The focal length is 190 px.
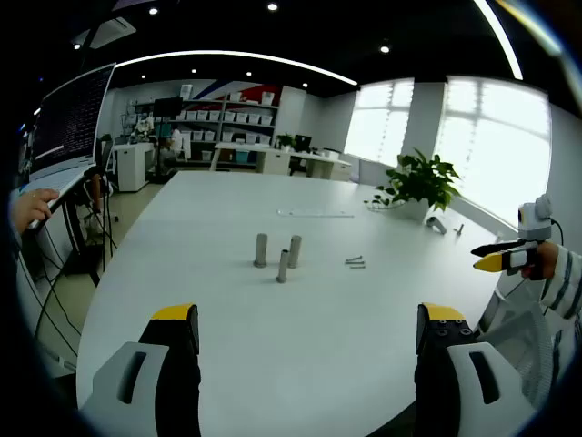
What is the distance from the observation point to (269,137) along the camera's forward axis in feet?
15.240

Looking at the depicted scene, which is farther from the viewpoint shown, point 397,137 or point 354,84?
point 354,84

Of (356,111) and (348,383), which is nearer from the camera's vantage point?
(348,383)

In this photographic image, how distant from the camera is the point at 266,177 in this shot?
1035 mm

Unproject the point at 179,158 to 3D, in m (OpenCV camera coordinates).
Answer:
(-2.608, -1.339, 3.272)

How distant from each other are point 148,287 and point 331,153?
3.902 metres

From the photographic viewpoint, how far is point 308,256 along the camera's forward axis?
430mm

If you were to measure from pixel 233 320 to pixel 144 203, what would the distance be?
271.6 centimetres

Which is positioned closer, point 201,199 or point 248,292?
point 248,292

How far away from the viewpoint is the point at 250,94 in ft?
13.842

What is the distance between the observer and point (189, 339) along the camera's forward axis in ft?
0.226

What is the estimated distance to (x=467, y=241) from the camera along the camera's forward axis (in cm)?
78.0

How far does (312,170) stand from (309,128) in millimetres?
2118

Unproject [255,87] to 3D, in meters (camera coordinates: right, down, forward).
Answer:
(-1.341, -3.672, 4.205)

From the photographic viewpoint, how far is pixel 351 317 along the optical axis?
11.23 inches

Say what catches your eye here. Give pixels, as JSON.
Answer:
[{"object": "monitor screen", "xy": [75, 118]}]

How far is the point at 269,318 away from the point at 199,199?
1.669 feet

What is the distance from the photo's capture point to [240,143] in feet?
14.502
